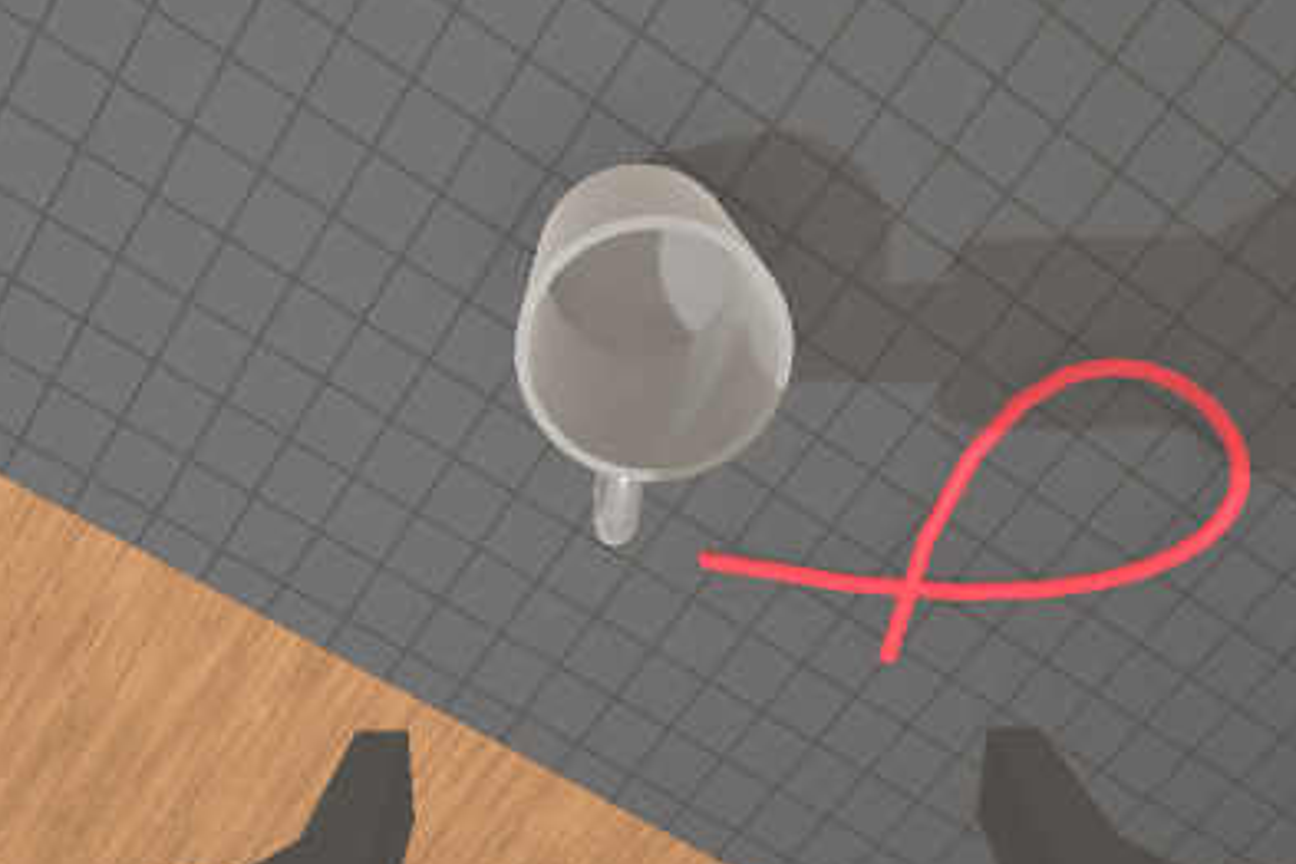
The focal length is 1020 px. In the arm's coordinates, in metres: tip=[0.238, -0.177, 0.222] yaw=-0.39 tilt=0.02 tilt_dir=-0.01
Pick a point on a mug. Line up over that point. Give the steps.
Mug: pixel (648, 334)
Where the gripper would land: (635, 335)
Offset right in the image ≈ 0.004 m
Offset up in the image ≈ 0.001 m
Image right, in the arm's axes = (cos(yaw), sin(yaw)) = (cos(-0.39), sin(-0.39)) = (0.925, -0.380)
Image up, in the arm's axes = (-sin(yaw), cos(yaw)) = (0.380, 0.925)
Move = offset right × image right + offset up × image up = 0.004 × (0.925, -0.380) + 0.001 × (0.380, 0.925) = (0.004, -0.001) m
Target = tip + move = (0.238, -0.177) + (0.004, -0.001) = (0.242, -0.178) m
Distance to move = √(0.004² + (-0.001)²) = 0.004 m
Lined up already (within 0.02 m)? 0.004 < 0.02, so yes
